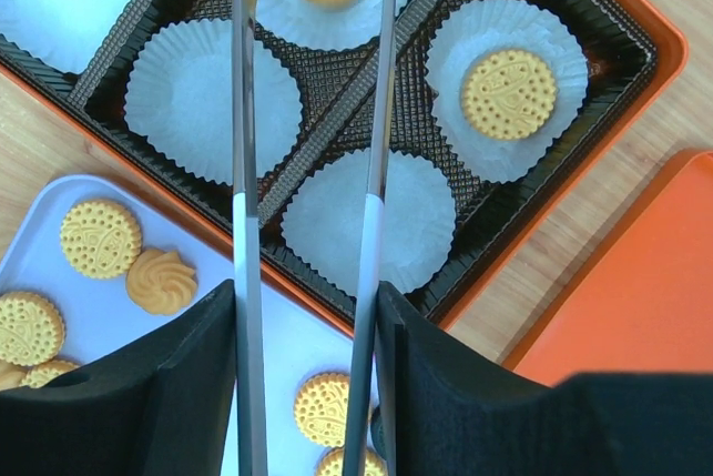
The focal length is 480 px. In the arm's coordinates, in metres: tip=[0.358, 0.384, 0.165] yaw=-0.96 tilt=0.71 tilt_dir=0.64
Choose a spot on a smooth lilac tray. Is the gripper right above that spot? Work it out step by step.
Smooth lilac tray: pixel (306, 348)
Going straight down, the gripper lands at: (323, 227)
Gap right in the picture ≈ -0.011 m
Gap up in the picture ≈ -0.079 m
Picture right, in the arm's axes = (cos(yaw), sin(yaw)) = (cos(-0.96), sin(-0.96)) = (0.574, -0.819)
Picture up, in the arm's axes = (-sin(yaw), cos(yaw)) = (0.819, 0.574)
Move = gap right * picture right + gap up * picture up = -0.011 * (0.574, -0.819) + (-0.079) * (0.819, 0.574) = (-0.071, -0.036) m
Target = tip + move = (0.358, 0.384) + (-0.071, -0.036) = (0.287, 0.348) m
Length of the move = sqrt((-0.071)^2 + (-0.036)^2) = 0.080 m
Lined up (within 0.02 m)? 0.080 >= 0.02, so no
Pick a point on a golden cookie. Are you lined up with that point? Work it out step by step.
Golden cookie: pixel (509, 85)
Going straight down, the gripper lands at: (323, 227)
Gap right in the picture ≈ 0.098 m
Gap up in the picture ≈ 0.077 m
Picture right, in the arm's axes = (cos(yaw), sin(yaw)) = (cos(-0.96), sin(-0.96)) = (0.574, -0.819)
Picture up, in the arm's axes = (-sin(yaw), cos(yaw)) = (0.819, 0.574)
Move = gap right * picture right + gap up * picture up = 0.098 * (0.574, -0.819) + 0.077 * (0.819, 0.574) = (0.119, -0.036) m
Target = tip + move = (0.358, 0.384) + (0.119, -0.036) = (0.477, 0.348) m
Length of the move = sqrt(0.119^2 + (-0.036)^2) = 0.124 m
Lined up (within 0.02 m)? 0.124 >= 0.02, so no
